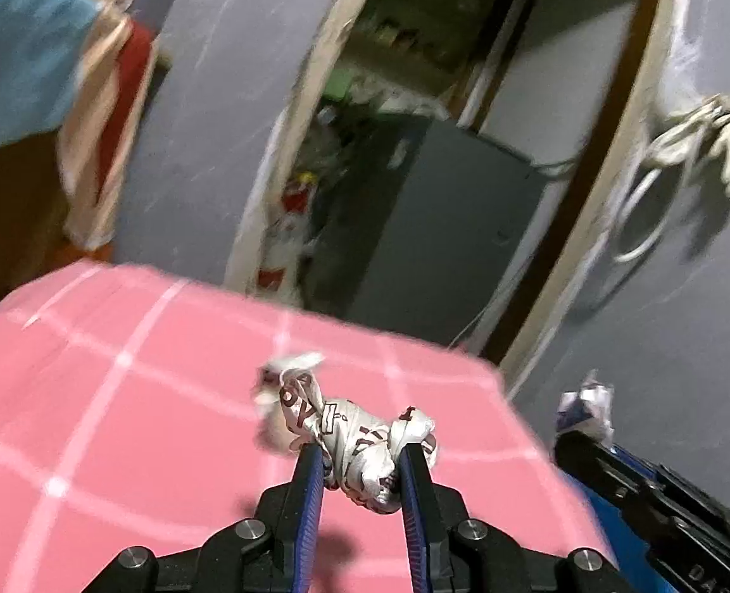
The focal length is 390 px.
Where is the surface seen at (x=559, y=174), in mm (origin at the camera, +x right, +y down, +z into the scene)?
(655, -436, 1166)

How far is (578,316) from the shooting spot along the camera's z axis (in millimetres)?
905

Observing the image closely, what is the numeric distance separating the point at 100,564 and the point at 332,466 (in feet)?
0.361

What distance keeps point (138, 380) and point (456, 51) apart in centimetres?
211.4

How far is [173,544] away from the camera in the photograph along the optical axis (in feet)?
0.413

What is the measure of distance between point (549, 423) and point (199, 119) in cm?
106.2

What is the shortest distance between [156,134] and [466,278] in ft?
3.264

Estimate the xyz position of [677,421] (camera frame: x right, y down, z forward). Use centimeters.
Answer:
(66.7, 23.0, 59.3)

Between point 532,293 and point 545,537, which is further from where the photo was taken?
point 532,293

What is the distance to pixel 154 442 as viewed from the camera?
17.2cm

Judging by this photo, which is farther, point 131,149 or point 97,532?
point 131,149

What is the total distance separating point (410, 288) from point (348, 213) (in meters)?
0.372

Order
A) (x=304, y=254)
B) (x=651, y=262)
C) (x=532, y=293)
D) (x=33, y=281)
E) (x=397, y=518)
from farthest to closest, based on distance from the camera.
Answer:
1. (x=304, y=254)
2. (x=532, y=293)
3. (x=651, y=262)
4. (x=33, y=281)
5. (x=397, y=518)

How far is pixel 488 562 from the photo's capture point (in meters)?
0.059

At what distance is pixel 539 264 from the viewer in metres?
0.947

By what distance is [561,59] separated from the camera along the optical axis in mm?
1231

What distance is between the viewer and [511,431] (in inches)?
12.26

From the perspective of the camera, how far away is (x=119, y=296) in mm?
260

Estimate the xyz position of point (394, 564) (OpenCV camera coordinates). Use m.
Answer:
(0.016, 0.134, 0.162)

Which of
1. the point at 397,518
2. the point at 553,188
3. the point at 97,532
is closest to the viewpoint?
the point at 97,532

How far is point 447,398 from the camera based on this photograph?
0.345 metres

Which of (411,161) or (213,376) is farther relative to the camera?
(411,161)

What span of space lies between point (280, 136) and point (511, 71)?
5.035 ft
